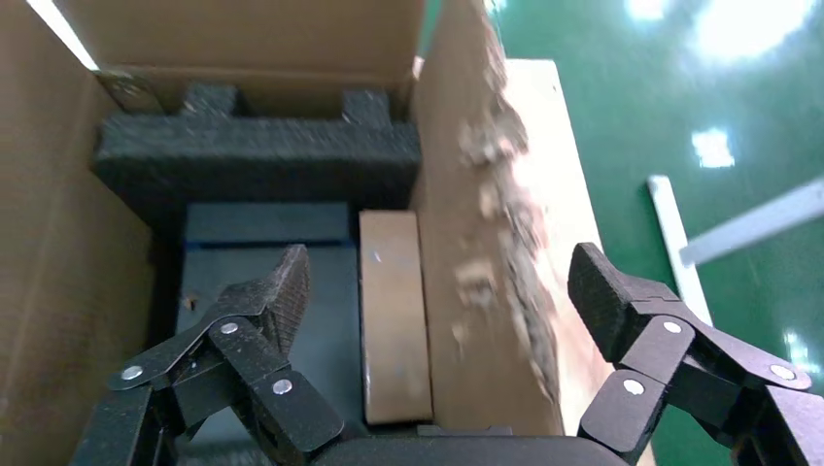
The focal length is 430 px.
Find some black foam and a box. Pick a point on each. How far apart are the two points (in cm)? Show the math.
Black foam: pixel (253, 159), depth ≈ 34.6 cm
Box: pixel (393, 316), depth ≈ 36.0 cm
Difference in the image plane ≈ 17.4 cm
Depth difference = 36.0 - 34.6 = 1.4 cm
Straight-line distance = √(difference in the image plane² + depth difference²) = √(17.4² + 1.4²) = 17.5 cm
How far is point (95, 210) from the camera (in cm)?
34.7
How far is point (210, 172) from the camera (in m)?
0.36
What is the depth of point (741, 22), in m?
1.50
